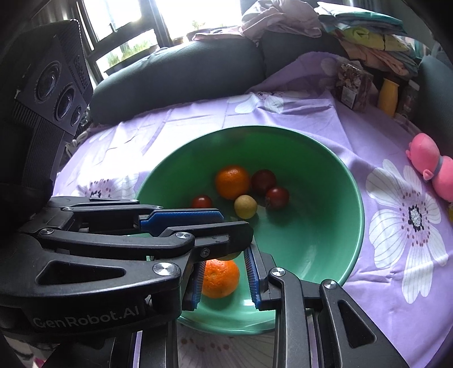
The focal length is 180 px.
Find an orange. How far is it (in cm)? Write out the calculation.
Location: (232, 179)
Edges: (217, 191), (247, 172)
Apparent size = √((247 - 217)² + (191 - 172)²) = 36 px
Real size ≈ 4.2 cm
Depth = focal length × real size / apparent size = 180 × 4.2 / 36 = 21.0 cm
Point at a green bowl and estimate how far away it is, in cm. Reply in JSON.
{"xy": [313, 238], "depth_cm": 15.8}
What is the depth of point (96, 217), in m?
0.083
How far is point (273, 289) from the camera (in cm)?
7.1
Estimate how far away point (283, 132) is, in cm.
17.7
